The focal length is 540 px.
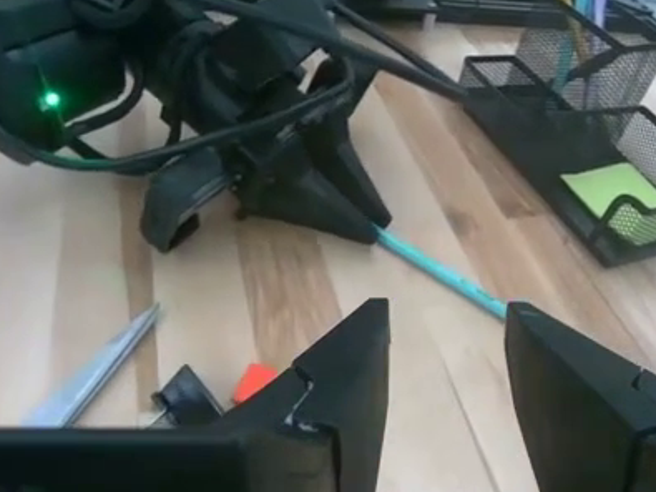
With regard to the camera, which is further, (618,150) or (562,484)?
(618,150)

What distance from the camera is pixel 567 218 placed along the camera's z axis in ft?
1.17

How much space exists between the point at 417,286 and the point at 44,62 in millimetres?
215

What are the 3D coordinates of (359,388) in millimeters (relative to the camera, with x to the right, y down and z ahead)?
(4, 18, 70)

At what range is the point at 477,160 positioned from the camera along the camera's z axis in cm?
39.4

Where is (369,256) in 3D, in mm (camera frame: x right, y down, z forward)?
(25, 6, 315)

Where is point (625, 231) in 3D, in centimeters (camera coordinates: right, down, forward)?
(19.4, -0.9, 33.0)

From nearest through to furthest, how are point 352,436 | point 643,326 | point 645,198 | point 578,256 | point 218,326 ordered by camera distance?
point 352,436 < point 218,326 < point 643,326 < point 578,256 < point 645,198

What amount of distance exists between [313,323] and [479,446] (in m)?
0.10

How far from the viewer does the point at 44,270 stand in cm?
28.4

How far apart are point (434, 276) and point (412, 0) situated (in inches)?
13.42

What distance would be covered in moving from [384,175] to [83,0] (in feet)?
0.64

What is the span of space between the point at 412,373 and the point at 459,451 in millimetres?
43

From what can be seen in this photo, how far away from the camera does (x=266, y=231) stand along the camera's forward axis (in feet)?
1.05

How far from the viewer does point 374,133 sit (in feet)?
1.31

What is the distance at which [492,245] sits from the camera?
0.33m

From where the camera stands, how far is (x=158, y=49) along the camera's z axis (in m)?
0.29

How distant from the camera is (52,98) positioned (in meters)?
0.27

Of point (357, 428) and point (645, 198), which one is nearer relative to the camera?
point (357, 428)

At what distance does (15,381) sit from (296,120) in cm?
18.0

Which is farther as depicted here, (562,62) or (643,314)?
(562,62)

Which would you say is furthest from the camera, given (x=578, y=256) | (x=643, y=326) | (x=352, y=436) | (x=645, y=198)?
(x=645, y=198)

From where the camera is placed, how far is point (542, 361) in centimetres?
8.2
